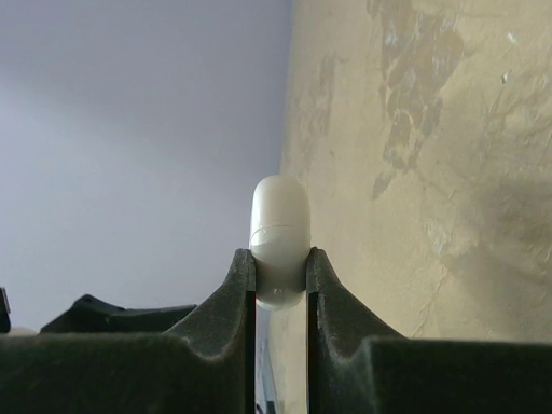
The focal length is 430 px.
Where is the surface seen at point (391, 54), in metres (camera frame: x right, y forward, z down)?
(0.068, 0.246, -0.089)

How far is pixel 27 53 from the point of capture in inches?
30.12

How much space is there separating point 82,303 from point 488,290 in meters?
0.348

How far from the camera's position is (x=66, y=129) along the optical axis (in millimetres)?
788

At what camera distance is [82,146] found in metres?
0.794

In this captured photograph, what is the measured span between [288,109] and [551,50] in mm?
610

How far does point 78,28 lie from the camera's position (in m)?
0.766

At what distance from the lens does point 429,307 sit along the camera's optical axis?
0.182 meters

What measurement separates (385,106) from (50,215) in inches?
29.38

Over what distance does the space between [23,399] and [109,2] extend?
0.871m

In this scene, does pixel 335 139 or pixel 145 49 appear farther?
pixel 145 49

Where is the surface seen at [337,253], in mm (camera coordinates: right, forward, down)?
(50, 342, 38)

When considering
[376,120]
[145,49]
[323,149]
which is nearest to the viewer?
[376,120]

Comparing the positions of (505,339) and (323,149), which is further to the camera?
(323,149)

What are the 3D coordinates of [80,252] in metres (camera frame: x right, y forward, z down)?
(-0.377, 0.821, 0.089)

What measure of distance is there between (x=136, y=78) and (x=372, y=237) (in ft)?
2.173

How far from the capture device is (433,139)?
188 mm

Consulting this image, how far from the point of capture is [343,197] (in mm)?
336

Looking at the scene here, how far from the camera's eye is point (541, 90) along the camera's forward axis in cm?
12.2

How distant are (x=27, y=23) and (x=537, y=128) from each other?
873mm

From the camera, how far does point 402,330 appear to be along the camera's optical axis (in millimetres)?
78

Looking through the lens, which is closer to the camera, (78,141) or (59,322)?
(59,322)

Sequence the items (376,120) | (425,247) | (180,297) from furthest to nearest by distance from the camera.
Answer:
1. (180,297)
2. (376,120)
3. (425,247)
